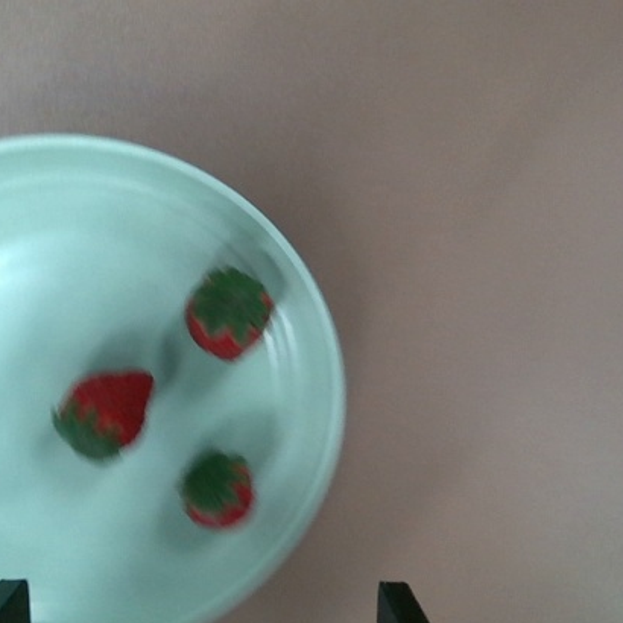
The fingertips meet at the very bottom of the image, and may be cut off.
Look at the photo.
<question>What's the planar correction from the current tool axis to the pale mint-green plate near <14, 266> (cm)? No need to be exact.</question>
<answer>Left by 7 cm, up by 10 cm.</answer>
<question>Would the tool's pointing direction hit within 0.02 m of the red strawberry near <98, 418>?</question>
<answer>No.</answer>
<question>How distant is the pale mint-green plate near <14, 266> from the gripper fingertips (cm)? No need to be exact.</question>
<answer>13 cm.</answer>
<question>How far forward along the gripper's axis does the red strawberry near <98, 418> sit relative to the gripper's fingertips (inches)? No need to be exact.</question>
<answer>2 in.</answer>
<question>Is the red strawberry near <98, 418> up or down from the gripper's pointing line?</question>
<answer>Up.</answer>
